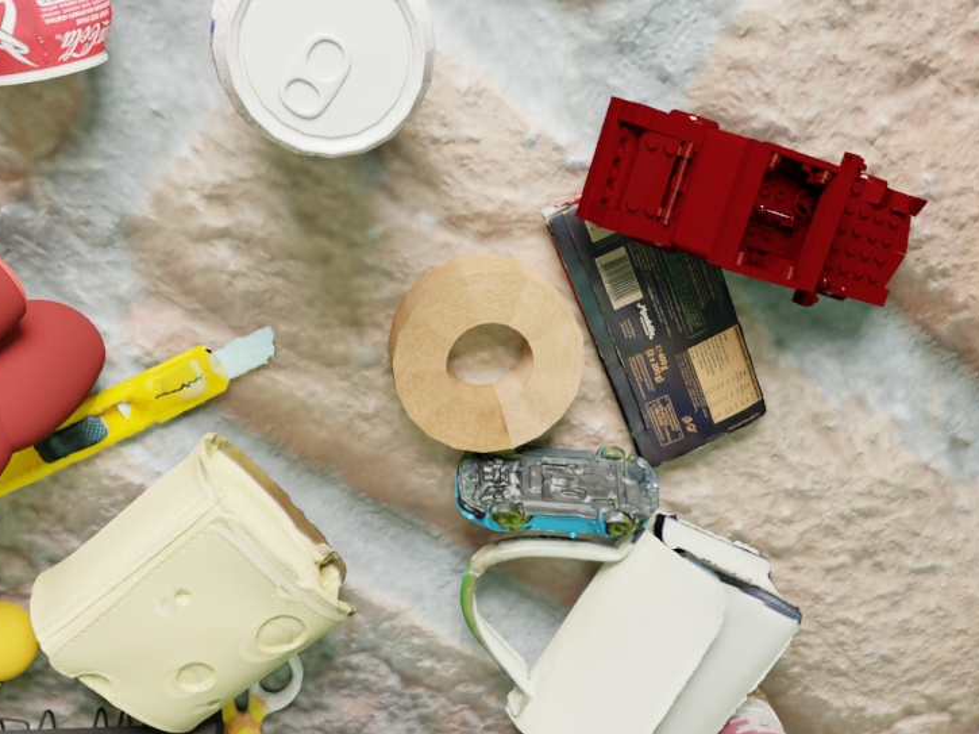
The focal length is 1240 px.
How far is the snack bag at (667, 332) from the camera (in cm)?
62.5
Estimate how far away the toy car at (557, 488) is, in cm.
64.2
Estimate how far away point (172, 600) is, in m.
0.569
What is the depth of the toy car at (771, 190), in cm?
57.5
